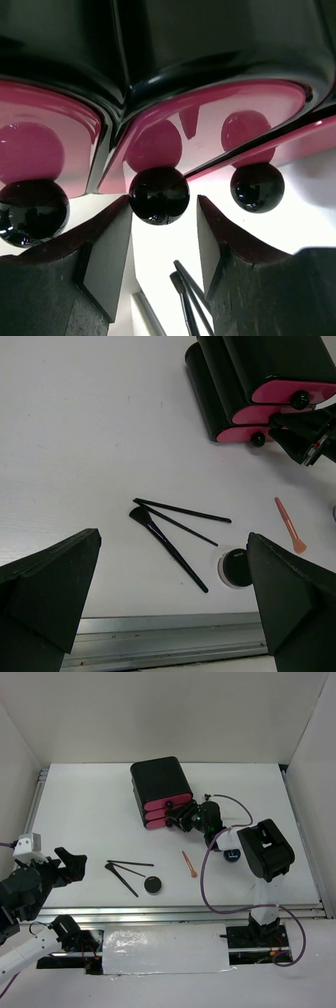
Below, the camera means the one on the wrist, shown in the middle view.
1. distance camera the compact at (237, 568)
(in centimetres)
44.2 centimetres
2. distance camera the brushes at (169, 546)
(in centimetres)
43.0 centimetres
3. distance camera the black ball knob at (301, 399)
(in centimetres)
43.6 centimetres
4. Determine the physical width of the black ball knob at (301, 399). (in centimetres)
2.9 centimetres
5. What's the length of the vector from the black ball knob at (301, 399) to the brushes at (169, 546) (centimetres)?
31.4 centimetres
